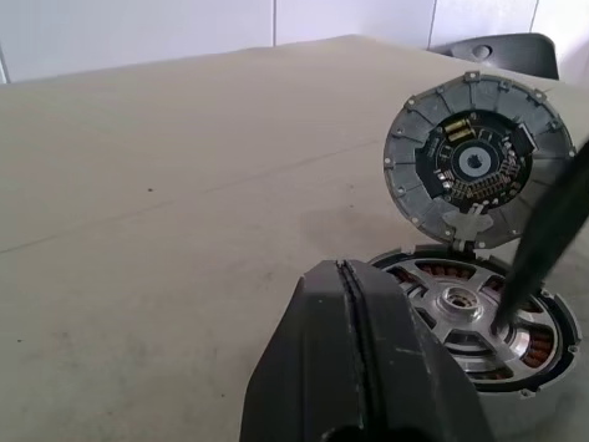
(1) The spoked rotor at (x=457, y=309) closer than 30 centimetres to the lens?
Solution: yes
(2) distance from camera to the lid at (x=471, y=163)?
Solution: approx. 20.4 centimetres
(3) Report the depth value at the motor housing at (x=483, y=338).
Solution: approx. 17.8 centimetres
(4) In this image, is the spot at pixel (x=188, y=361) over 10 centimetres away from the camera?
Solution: yes
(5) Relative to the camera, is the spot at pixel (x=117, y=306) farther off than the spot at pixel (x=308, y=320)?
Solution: yes
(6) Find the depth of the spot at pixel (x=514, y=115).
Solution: approx. 19.3 centimetres
